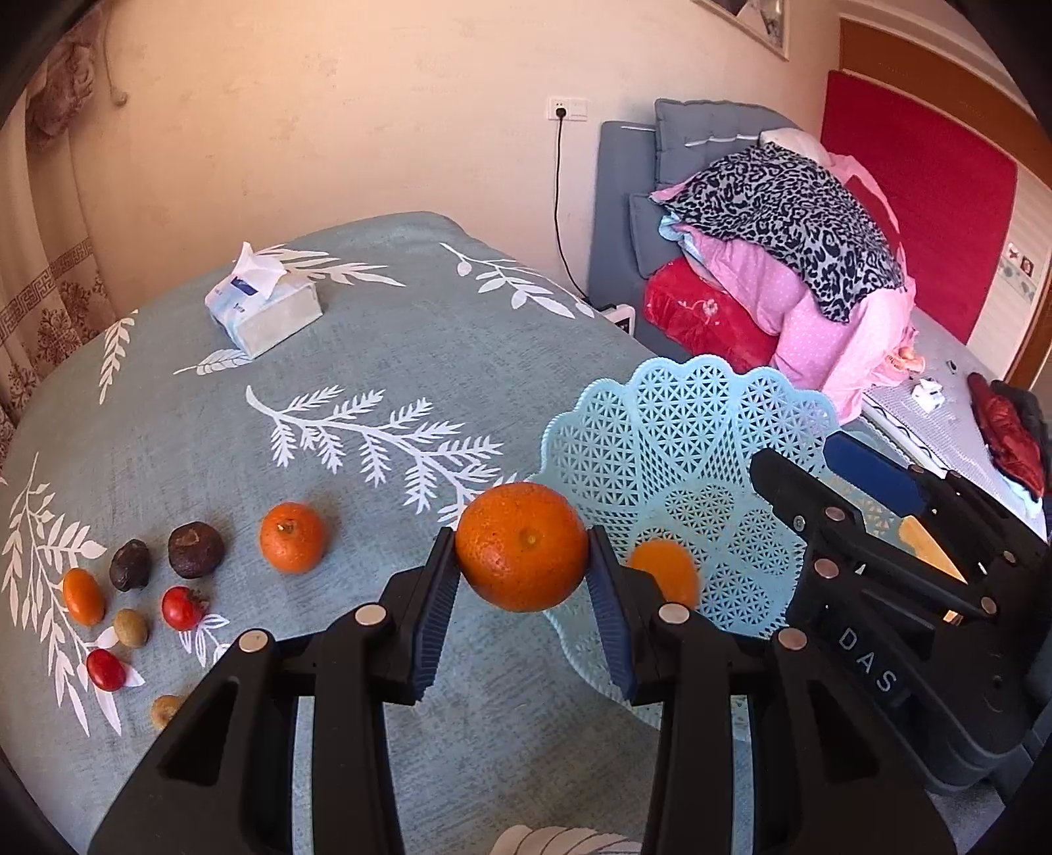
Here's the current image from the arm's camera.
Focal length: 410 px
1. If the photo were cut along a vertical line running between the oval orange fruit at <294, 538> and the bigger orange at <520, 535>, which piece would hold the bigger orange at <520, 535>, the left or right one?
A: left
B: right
B
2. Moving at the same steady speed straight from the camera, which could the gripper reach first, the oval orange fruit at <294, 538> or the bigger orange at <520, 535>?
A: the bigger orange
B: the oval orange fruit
A
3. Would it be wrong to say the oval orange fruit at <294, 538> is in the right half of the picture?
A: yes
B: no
A
